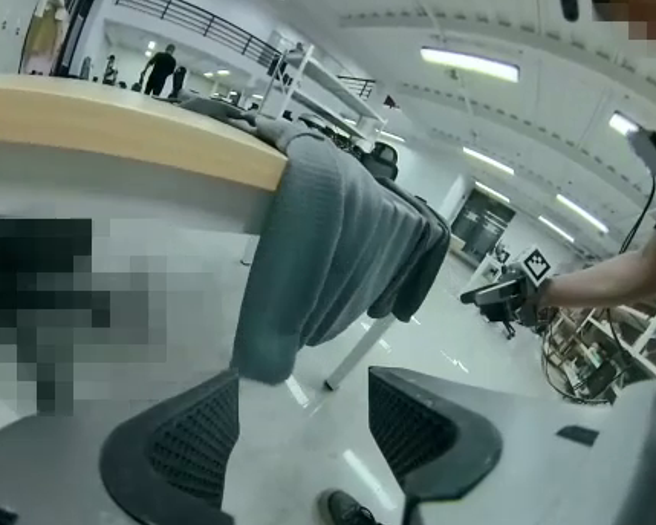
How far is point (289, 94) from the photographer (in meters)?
2.376

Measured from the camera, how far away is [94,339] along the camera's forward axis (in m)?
0.530

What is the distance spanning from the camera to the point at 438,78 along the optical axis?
3011mm

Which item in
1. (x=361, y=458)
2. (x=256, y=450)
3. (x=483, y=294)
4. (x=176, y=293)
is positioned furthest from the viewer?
(x=176, y=293)

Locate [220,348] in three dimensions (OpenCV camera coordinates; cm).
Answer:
(-41.0, 33.6, 80.7)

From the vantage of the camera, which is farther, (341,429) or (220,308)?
(220,308)

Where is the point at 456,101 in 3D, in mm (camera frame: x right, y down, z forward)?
(2317, -2796, 3353)

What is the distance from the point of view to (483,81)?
2.411m

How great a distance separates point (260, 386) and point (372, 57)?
4910 millimetres

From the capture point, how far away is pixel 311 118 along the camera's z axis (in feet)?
9.728

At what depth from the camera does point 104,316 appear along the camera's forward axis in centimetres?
61.9

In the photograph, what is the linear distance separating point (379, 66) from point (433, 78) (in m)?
1.024

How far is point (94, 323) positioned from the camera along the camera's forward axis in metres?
0.569

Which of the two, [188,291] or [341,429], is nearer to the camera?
[341,429]

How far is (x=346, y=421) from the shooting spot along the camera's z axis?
0.820 m

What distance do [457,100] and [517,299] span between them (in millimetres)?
4559

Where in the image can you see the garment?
(338,247)

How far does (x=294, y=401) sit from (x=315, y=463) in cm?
23.6
